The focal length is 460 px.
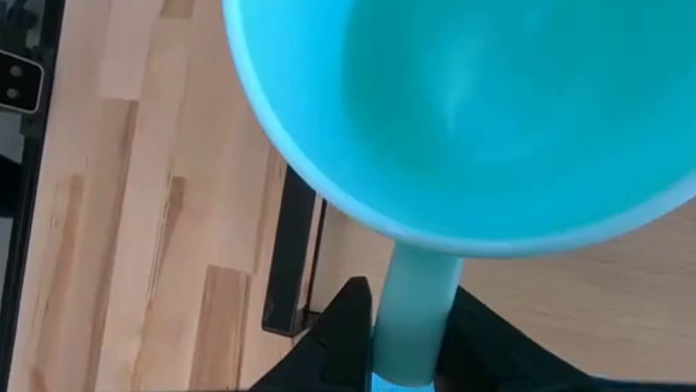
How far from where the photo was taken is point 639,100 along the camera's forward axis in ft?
0.300

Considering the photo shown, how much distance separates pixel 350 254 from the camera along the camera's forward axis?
0.589ft

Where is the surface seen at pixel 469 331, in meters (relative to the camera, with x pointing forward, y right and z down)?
(0.075, 0.020, 0.023)

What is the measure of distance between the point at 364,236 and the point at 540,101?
0.088 meters

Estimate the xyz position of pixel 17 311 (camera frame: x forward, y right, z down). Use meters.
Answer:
(0.416, -0.299, 0.105)

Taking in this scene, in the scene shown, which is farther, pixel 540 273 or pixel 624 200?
pixel 540 273

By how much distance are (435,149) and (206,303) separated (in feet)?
0.975

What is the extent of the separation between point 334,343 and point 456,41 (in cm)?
8.1

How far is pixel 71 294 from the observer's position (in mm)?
398

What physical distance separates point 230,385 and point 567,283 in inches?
11.09

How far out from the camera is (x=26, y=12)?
409 mm

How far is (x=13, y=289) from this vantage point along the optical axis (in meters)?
0.418

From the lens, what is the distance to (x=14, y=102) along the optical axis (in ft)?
1.276

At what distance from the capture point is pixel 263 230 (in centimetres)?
35.1

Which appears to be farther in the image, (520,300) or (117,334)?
(117,334)

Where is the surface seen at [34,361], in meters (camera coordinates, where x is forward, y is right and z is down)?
(0.407, -0.280, 0.148)

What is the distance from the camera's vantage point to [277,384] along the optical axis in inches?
2.32

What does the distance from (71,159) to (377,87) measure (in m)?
0.385

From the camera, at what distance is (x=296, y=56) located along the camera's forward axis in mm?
93

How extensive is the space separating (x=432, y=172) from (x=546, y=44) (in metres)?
0.041

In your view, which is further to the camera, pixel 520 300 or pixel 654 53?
pixel 520 300

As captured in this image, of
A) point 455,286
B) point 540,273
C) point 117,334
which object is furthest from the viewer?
point 117,334

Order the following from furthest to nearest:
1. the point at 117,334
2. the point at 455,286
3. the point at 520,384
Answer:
the point at 117,334 > the point at 455,286 > the point at 520,384
